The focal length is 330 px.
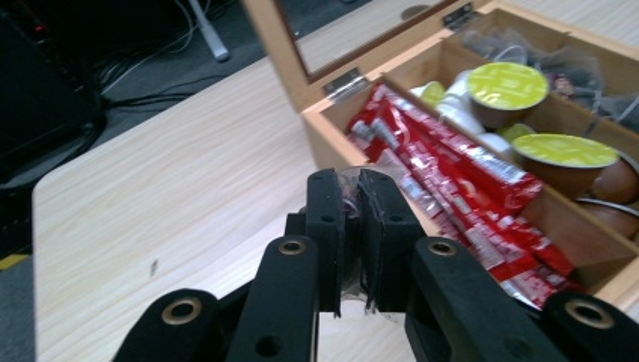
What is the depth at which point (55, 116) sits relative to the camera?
133.7 centimetres

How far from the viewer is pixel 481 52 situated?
300 millimetres

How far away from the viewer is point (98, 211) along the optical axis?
356 millimetres

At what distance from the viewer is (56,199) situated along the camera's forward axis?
379 mm

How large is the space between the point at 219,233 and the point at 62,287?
0.521ft

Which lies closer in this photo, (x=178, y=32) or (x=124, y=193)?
(x=124, y=193)

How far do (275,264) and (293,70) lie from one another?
0.738 feet

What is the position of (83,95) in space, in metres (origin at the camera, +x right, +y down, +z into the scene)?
(-1.107, -0.400, 1.528)

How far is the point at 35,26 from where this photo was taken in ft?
5.36

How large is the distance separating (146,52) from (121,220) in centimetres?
191.3

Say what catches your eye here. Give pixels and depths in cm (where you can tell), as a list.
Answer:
- red sachets [452, 165]: 22.1 cm
- small clear-wrapped packet [350, 178]

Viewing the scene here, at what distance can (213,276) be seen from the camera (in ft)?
0.94

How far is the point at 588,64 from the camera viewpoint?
0.26 metres

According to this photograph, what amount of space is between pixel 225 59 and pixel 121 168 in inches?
57.20

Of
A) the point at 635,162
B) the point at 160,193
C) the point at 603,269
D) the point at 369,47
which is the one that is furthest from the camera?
the point at 160,193

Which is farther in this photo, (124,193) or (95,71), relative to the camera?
(95,71)

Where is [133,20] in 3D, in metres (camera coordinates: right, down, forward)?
(-0.988, -0.856, 1.730)

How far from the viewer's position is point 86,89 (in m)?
1.56
